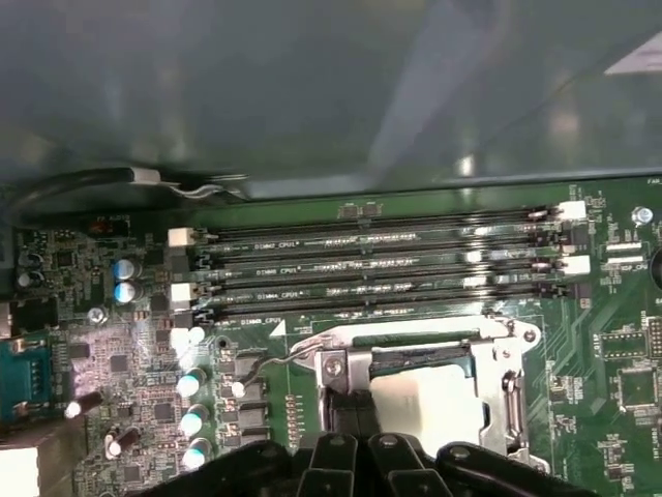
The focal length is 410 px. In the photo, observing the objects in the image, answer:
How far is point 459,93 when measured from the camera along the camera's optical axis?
0.077 metres

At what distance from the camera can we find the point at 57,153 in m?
0.100

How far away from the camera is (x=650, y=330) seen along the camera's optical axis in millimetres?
171

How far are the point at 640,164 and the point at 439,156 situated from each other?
0.091 m

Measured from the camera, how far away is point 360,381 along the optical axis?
16.1 centimetres

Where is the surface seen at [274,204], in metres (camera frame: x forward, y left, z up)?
(0.167, 0.022, 0.020)

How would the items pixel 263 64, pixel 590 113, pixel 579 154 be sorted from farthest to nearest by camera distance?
pixel 579 154
pixel 590 113
pixel 263 64

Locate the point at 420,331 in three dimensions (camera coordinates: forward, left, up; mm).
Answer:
(166, -37, -32)

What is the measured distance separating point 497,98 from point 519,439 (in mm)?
142

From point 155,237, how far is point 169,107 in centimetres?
10.0

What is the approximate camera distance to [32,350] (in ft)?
0.530

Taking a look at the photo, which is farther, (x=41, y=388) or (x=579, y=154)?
(x=41, y=388)

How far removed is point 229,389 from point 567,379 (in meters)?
0.140

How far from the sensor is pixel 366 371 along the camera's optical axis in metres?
0.162

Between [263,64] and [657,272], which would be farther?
[657,272]

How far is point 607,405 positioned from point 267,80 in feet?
0.614

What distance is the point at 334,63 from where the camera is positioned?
0.210ft

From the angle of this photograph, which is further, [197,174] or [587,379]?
[587,379]

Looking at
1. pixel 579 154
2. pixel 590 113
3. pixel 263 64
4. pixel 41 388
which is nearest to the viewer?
pixel 263 64

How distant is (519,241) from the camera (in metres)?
0.167

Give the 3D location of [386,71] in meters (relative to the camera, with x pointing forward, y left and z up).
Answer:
(0.067, -0.009, 0.030)

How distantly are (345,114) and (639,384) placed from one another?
175 mm

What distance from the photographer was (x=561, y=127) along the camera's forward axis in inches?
3.93
